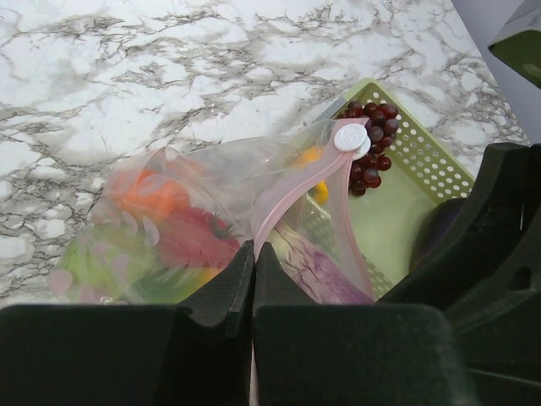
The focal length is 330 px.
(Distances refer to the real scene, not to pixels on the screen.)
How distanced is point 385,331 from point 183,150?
1.424 feet

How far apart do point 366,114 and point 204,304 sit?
1.388 feet

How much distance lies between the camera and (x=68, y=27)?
44.2 centimetres

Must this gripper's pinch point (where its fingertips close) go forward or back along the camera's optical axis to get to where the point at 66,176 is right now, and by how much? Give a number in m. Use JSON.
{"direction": "forward", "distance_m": 0.239}

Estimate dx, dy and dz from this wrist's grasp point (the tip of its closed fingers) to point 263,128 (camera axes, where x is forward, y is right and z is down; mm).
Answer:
(333, -8, -132)

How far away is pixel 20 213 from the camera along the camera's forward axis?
364 millimetres

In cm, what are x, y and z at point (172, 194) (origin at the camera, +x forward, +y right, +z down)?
(33.7, -10.3, -1.3)

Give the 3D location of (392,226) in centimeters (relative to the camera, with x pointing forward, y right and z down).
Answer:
(49.4, 17.8, 2.9)

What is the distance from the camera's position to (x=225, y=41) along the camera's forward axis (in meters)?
0.51

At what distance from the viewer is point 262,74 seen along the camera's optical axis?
50.9cm

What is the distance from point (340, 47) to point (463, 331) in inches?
21.96

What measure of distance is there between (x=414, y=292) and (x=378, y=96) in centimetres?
37.5

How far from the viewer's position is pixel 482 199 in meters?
0.15

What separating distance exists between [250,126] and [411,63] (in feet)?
1.16

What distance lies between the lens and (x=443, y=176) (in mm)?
482

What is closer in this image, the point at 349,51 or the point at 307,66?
the point at 307,66

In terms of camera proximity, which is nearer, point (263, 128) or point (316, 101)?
point (263, 128)

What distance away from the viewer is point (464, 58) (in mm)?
662

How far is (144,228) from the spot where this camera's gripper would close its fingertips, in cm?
22.7

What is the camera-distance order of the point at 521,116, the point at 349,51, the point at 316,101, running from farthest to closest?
the point at 521,116, the point at 349,51, the point at 316,101

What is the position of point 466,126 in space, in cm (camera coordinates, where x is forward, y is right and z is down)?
(60.7, 35.6, -14.9)

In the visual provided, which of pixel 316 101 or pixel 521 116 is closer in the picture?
pixel 316 101

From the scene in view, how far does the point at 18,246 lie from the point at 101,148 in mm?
142

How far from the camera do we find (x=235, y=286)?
0.09 meters

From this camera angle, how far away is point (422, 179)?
0.51 m

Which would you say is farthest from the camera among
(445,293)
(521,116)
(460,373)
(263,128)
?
(521,116)

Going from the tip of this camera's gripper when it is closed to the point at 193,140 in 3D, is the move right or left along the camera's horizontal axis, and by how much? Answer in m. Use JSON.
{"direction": "left", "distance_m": 0.100}
